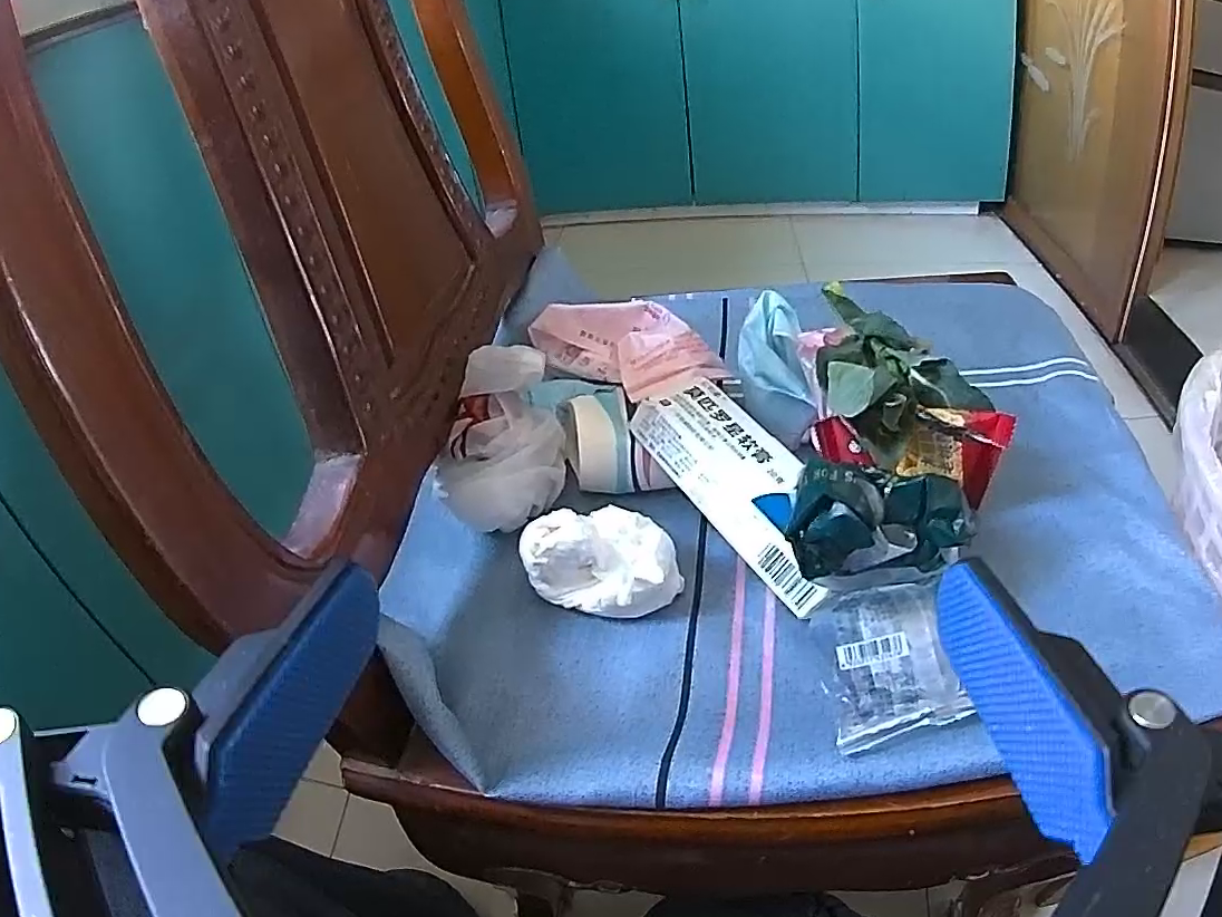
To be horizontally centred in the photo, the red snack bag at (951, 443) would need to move left.
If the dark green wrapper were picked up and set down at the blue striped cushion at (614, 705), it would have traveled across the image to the left.
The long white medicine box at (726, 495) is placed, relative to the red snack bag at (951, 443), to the left in this shot.
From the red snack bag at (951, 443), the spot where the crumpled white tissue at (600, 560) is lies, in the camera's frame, 0.164 metres left, 0.050 metres down and 0.005 metres back.
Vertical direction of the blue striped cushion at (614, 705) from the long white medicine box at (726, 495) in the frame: down
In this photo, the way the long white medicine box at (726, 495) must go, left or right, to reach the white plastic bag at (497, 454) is left.
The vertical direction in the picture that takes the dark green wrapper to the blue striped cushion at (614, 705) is down.
